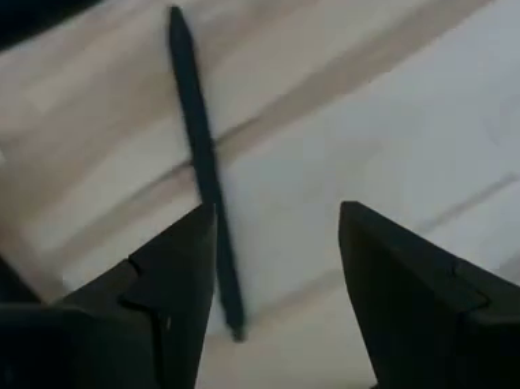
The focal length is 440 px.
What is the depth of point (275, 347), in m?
0.211
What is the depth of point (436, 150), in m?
0.189
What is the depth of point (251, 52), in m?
0.179
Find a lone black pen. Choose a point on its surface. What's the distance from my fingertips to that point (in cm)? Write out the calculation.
Where the fingertips would meet: pixel (281, 225), depth: about 11.0 cm
Lone black pen: pixel (204, 172), depth: about 19.0 cm
Forward = object depth - fingertip depth = 19.0 - 11.0 = 8.0 cm
Right of the fingertips: about -2.6 cm
Down from the fingertips: about -0.8 cm
Straight-line distance = sqrt(forward^2 + right^2 + down^2) = sqrt(8.0^2 + (-2.6)^2 + (-0.8)^2) = 8.4 cm
